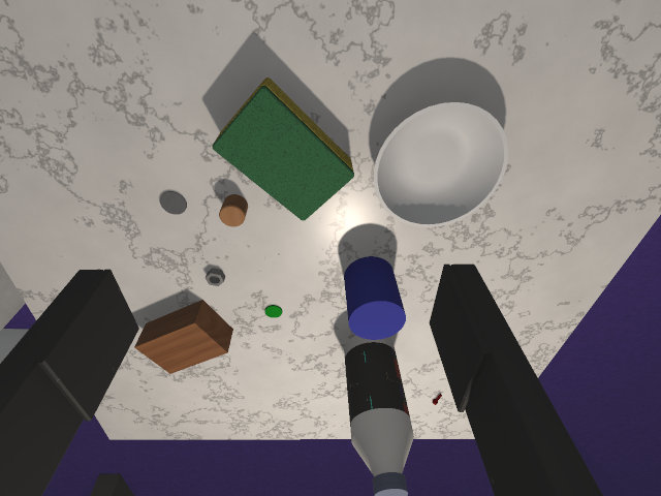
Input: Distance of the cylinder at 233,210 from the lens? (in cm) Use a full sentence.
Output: The z-distance from the camera to the cylinder at 233,210 is 29.1 centimetres.
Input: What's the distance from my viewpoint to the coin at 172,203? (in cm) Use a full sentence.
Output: The coin at 172,203 appears at a camera distance of 30.5 centimetres.
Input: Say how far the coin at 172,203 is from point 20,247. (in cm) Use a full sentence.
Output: The distance from the coin at 172,203 to point 20,247 is 16.0 centimetres.
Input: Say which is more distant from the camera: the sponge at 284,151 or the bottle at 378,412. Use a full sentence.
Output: Checking the sponge at 284,151 against the bottle at 378,412, the farther from the camera turns out to be the bottle.
